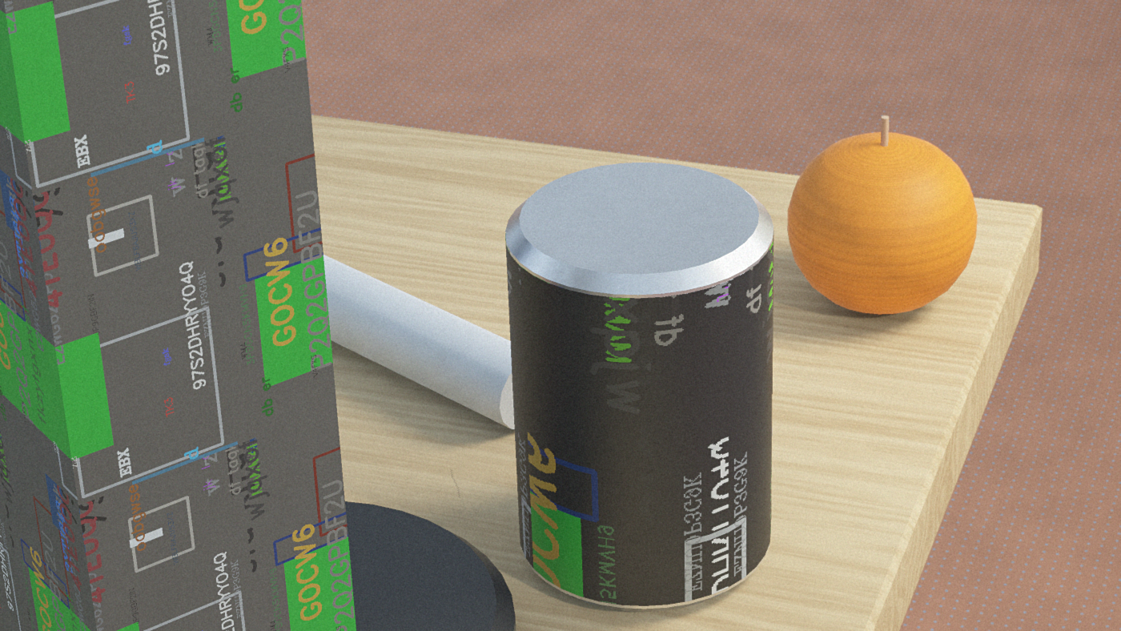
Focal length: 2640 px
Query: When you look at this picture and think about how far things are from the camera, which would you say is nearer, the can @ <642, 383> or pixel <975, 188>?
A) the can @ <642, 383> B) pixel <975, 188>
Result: A)
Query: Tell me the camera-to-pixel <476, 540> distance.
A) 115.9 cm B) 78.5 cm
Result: B)
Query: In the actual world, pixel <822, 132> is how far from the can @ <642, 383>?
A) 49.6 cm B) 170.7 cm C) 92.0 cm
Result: B)
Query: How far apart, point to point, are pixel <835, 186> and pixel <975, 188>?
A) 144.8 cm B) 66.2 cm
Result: A)
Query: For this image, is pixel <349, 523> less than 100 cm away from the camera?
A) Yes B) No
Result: A)
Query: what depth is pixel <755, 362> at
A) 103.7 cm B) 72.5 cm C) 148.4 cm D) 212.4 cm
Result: B)
